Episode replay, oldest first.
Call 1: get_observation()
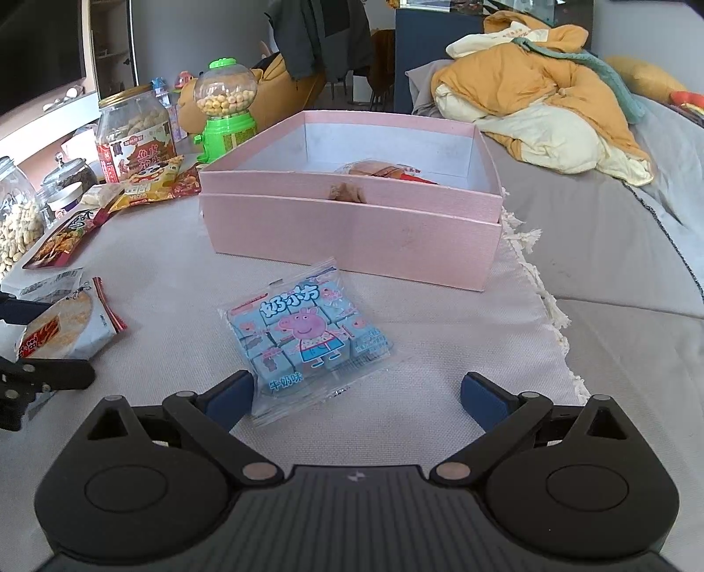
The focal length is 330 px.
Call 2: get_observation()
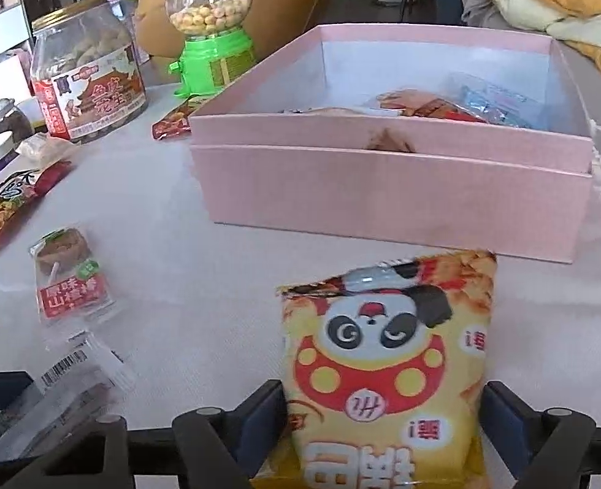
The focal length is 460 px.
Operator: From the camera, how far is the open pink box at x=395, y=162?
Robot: 19.8 cm
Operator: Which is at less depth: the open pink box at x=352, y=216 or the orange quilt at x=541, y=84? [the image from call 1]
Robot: the open pink box
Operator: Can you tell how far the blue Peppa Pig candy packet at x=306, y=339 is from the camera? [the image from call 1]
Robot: 15.7 cm
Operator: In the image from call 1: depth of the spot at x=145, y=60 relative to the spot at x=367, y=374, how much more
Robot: 170.6 cm
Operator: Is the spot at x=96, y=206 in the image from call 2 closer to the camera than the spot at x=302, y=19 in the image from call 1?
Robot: yes
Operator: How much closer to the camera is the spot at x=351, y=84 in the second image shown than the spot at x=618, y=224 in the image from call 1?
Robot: 6.6 cm
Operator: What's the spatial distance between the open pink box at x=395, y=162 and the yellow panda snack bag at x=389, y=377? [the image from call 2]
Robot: 11.5 cm
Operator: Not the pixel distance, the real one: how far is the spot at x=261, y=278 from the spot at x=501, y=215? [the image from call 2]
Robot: 11.7 cm
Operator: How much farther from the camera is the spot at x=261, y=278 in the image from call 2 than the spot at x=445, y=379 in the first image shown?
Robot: 6.6 cm
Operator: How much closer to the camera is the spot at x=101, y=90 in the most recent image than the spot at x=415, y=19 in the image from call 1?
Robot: 62.2 cm
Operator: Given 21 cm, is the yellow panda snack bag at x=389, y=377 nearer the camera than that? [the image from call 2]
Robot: yes
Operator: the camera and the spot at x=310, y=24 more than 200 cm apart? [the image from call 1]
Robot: no
